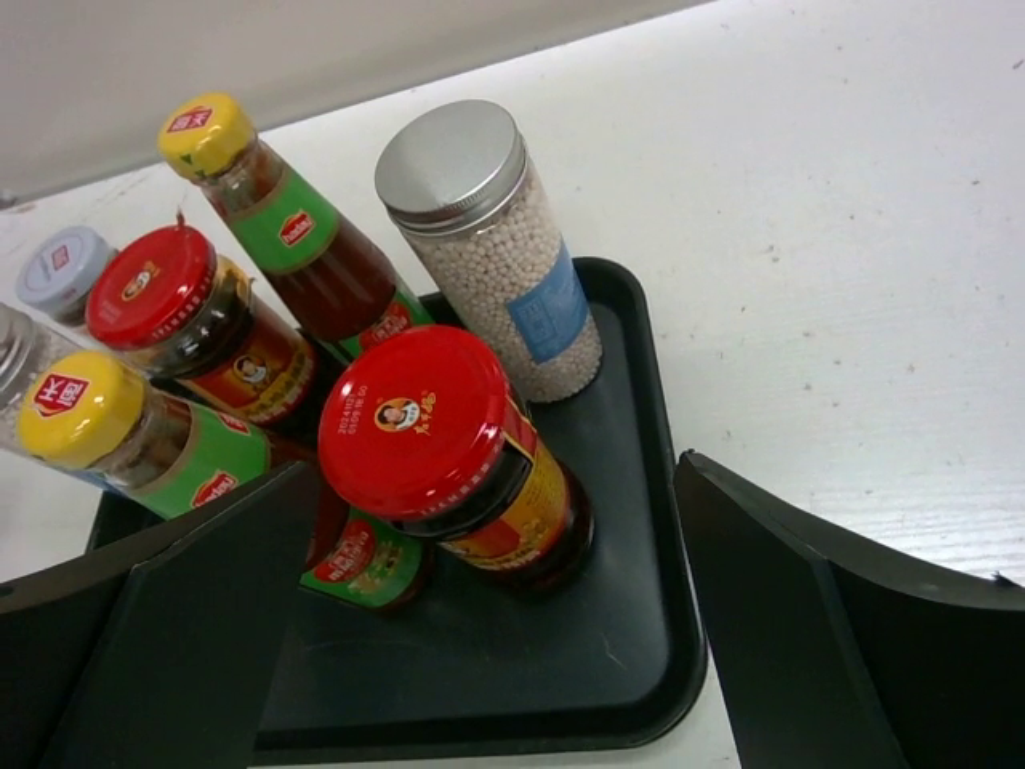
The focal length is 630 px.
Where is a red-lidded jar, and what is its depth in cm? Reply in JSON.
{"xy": [433, 447], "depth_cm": 19.0}
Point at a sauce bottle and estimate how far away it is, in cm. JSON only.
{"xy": [337, 281], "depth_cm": 27.3}
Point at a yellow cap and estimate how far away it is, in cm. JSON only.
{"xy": [84, 404], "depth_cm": 16.5}
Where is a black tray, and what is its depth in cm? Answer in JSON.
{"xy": [478, 672], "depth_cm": 28.6}
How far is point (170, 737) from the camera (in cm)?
8.6
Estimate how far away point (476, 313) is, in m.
0.272
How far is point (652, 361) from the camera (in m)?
0.306
